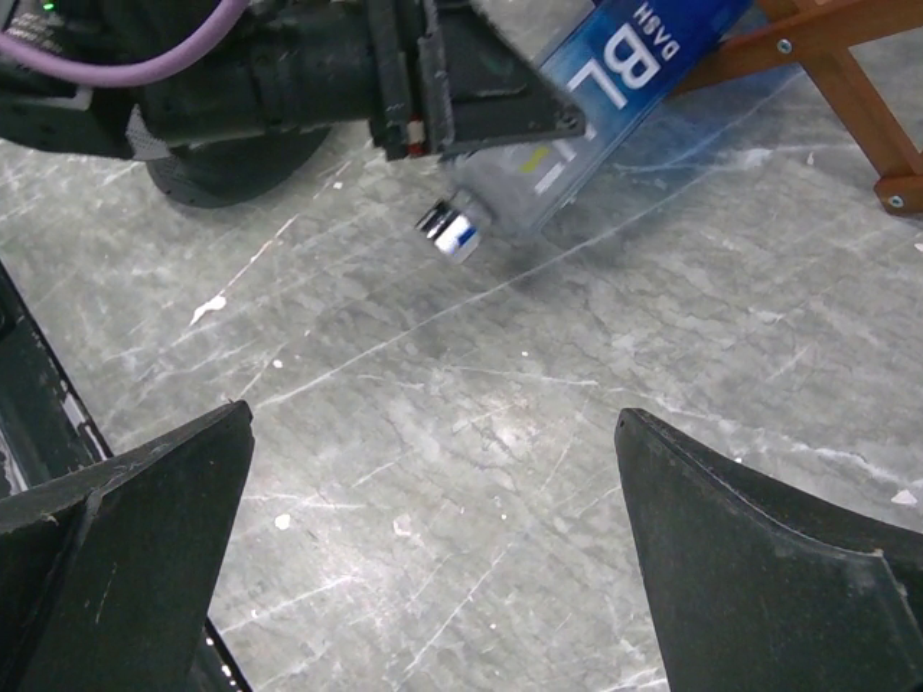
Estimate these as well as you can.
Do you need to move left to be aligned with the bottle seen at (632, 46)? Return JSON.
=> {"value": false}
